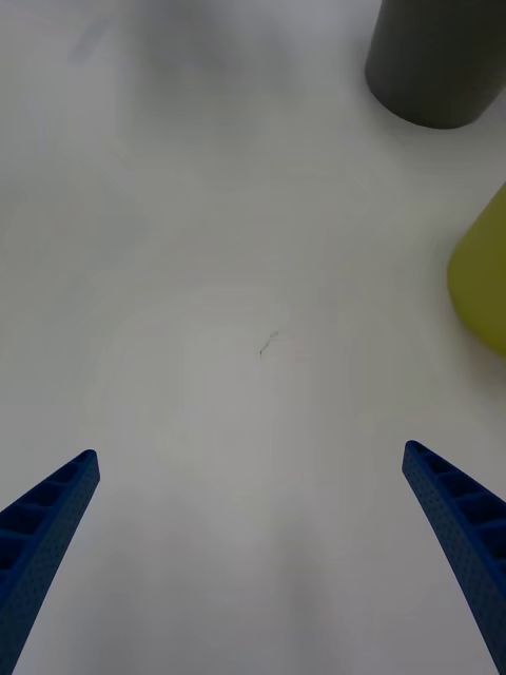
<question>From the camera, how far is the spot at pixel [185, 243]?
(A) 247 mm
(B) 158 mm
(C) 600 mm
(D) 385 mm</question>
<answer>D</answer>
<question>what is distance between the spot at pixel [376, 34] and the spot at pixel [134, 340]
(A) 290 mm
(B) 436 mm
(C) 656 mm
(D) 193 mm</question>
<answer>B</answer>
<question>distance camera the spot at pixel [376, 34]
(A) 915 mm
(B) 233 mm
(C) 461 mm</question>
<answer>C</answer>
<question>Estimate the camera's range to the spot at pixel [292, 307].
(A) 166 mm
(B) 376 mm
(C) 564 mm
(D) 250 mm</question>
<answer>B</answer>
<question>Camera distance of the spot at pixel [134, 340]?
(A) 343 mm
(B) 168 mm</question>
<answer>A</answer>
